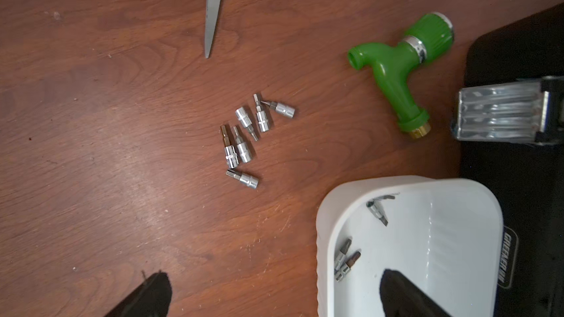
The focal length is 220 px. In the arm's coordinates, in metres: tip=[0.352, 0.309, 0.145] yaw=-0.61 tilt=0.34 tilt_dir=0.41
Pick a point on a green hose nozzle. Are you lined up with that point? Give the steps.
Green hose nozzle: pixel (427, 41)
Going straight down, the gripper lands at: (254, 187)
Error right in the picture ≈ 0.152 m
Error up in the picture ≈ 0.130 m
Picture right, in the arm's axes = (cos(yaw), sin(yaw)) = (cos(-0.61), sin(-0.61)) = (0.820, -0.573)
Picture up, in the arm's axes = (-sin(yaw), cos(yaw)) = (0.573, 0.820)
Move = error right · picture right + error up · picture up = 0.152 · (0.820, -0.573) + 0.130 · (0.573, 0.820) = (0.199, 0.020) m
New position = tip + move = (0.352, 0.309) + (0.199, 0.020) = (0.551, 0.329) m
Distance to move = √(0.199² + 0.020²) = 0.200 m
Lined up (within 0.02 m)? 0.200 ≥ 0.02, so no
